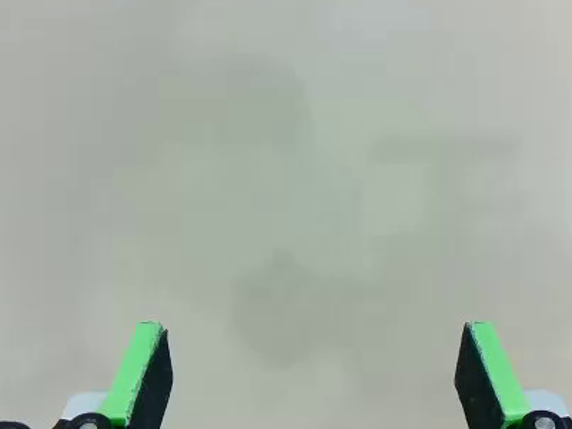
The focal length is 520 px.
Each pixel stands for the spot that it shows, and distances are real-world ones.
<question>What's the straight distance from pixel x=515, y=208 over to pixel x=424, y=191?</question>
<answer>6.1 centimetres</answer>
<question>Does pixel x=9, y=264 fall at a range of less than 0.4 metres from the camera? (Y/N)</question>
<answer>Y</answer>
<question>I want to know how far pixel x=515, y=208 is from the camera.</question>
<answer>28.6 centimetres</answer>
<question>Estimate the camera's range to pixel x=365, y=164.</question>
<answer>27.4 centimetres</answer>
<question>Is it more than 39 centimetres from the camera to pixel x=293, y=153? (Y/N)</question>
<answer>N</answer>
